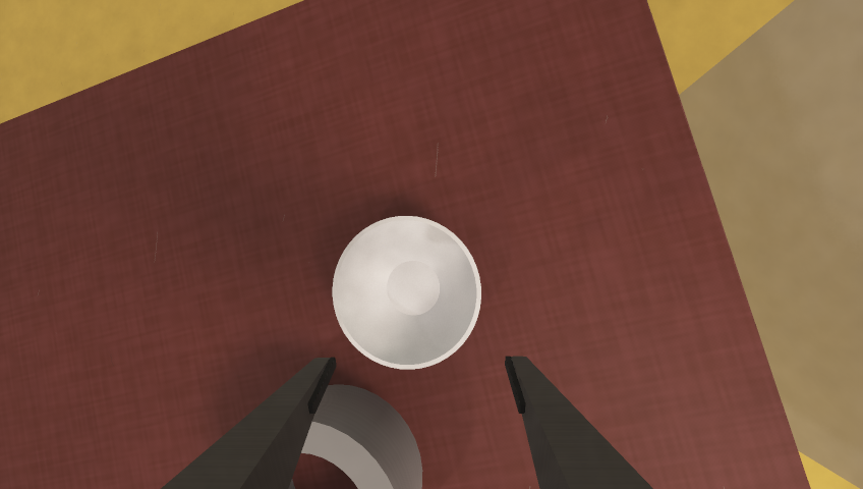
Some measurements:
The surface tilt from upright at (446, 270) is 51°.
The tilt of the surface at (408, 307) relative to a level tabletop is 0°.
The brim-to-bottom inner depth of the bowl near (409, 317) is 2.4 centimetres.
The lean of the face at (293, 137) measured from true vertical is 90°.
